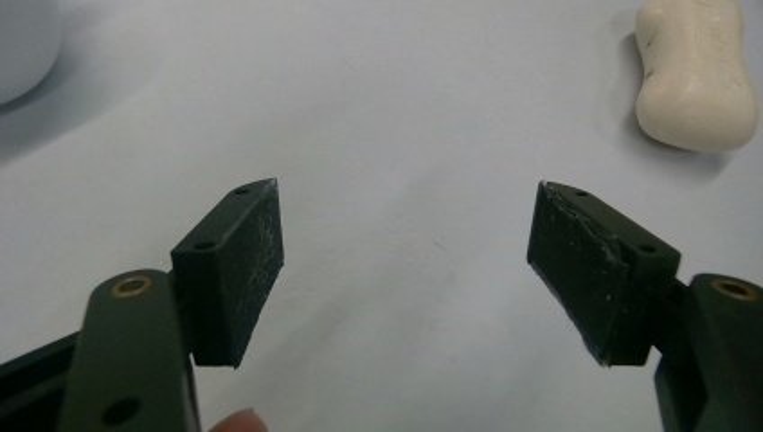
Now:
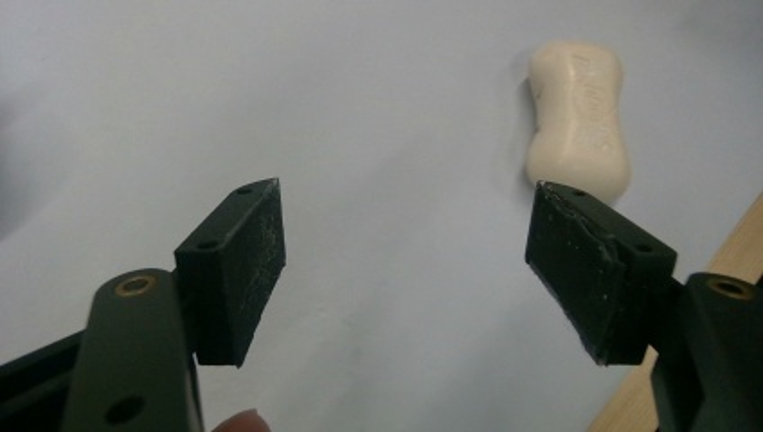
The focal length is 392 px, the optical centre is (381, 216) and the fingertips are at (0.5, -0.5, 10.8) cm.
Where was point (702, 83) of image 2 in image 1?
out of view
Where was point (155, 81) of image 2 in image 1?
out of view
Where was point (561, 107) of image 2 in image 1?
[682, 48]
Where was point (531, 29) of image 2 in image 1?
out of view
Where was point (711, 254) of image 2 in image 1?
out of view
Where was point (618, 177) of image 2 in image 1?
[747, 118]
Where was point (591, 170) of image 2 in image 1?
[718, 109]
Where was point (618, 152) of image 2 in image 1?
[747, 92]
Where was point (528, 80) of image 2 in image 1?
[632, 34]
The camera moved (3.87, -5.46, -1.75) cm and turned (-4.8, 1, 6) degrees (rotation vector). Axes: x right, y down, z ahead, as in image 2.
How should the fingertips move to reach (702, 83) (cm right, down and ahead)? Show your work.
In image 1: out of view, so can't triangulate
Depth by eye ≈ 24.0 cm
Right of the camera ≈ 19.9 cm
Down from the camera ≈ -8.2 cm
Offset = (right, down, depth) - fingertips = (19.9, -8.2, 24.0) - (0.5, -0.5, 10.8) = (19.4, -7.7, 13.2) cm
If I closed now, would that point be between the fingertips? no
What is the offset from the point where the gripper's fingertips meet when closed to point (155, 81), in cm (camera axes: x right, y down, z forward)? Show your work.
In image 1: out of view, so can't triangulate
Depth by eye ≈ 22.4 cm
Right of the camera ≈ -13.1 cm
Down from the camera ≈ -7.8 cm
Offset = (right, down, depth) - fingertips = (-13.1, -7.8, 22.4) - (0.5, -0.5, 10.8) = (-13.6, -7.3, 11.6) cm
If I closed now, would that point be between the fingertips? no
